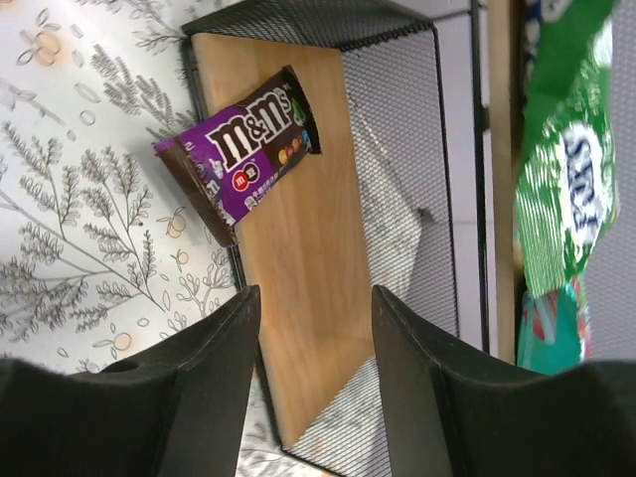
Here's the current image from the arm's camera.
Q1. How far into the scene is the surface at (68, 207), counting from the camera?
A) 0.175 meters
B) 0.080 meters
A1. A

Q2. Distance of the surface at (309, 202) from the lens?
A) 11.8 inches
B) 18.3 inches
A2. A

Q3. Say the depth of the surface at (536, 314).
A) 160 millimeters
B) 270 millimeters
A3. A

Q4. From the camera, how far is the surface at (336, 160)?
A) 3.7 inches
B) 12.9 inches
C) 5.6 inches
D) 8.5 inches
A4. B

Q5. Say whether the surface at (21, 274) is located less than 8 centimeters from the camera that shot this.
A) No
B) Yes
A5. A

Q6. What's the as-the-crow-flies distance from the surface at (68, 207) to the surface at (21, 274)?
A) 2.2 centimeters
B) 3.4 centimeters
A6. B

